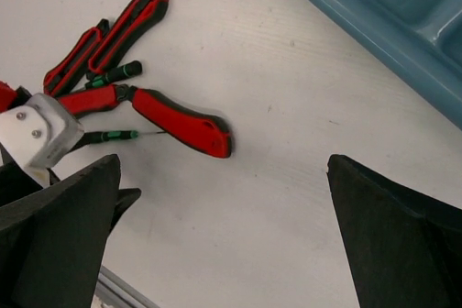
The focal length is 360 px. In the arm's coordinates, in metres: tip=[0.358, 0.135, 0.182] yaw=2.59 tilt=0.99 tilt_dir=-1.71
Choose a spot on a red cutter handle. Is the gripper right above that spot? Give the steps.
Red cutter handle: at (203, 132)
Going straight down, the gripper lands at: (338, 138)
Offset right in the image ≈ -0.128 m
Offset up in the image ≈ 0.004 m
Image right, in the arm's axes = (cos(yaw), sin(yaw)) = (cos(2.59), sin(2.59)) = (-0.852, 0.524)
Image up, in the arm's axes = (-sin(yaw), cos(yaw)) = (-0.524, -0.852)
Move = offset right × image right + offset up × image up = -0.128 × (-0.852, 0.524) + 0.004 × (-0.524, -0.852) = (0.107, -0.070) m
New position = tip + move = (0.358, 0.135) + (0.107, -0.070) = (0.465, 0.065) m
Distance to move = √(0.107² + (-0.070)²) = 0.128 m
Lined up (within 0.02 m)? 0.128 ≥ 0.02, so no
